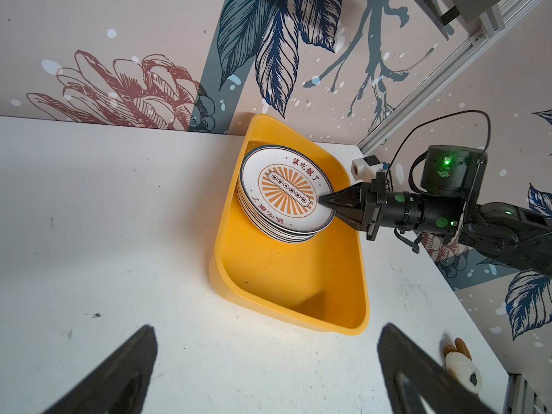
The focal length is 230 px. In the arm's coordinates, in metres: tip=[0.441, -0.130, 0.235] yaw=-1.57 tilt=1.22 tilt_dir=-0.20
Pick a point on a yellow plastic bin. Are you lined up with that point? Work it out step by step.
Yellow plastic bin: pixel (295, 286)
Spot straight below the gripper: (162, 383)
Error right in the image ≈ 0.174 m
Error up in the image ≈ 0.125 m
Image right, in the arm's axes = (cos(yaw), sin(yaw)) = (cos(-1.57), sin(-1.57)) = (0.001, -1.000)
Image up, in the arm's axes = (-sin(yaw), cos(yaw)) = (1.000, 0.001)
Move = error right · image right + error up · image up = 0.174 · (0.001, -1.000) + 0.125 · (1.000, 0.001) = (0.125, -0.174) m
Goal = tip + move = (0.441, -0.130) + (0.125, -0.174) = (0.566, -0.304) m
Distance to move = √(0.125² + (-0.174)²) = 0.214 m
Lined up (within 0.02 m)? 0.214 ≥ 0.02, so no
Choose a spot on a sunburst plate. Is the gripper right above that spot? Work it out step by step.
Sunburst plate: pixel (286, 190)
Spot straight below the gripper: (162, 383)
Error right in the image ≈ 0.135 m
Error up in the image ≈ 0.269 m
Image right, in the arm's axes = (cos(yaw), sin(yaw)) = (cos(-1.57), sin(-1.57)) = (0.001, -1.000)
Image up, in the arm's axes = (-sin(yaw), cos(yaw)) = (1.000, 0.001)
Move = error right · image right + error up · image up = 0.135 · (0.001, -1.000) + 0.269 · (1.000, 0.001) = (0.269, -0.135) m
Goal = tip + move = (0.441, -0.130) + (0.269, -0.135) = (0.710, -0.265) m
Distance to move = √(0.269² + (-0.135)²) = 0.301 m
Lined up (within 0.02 m)? 0.301 ≥ 0.02, so no
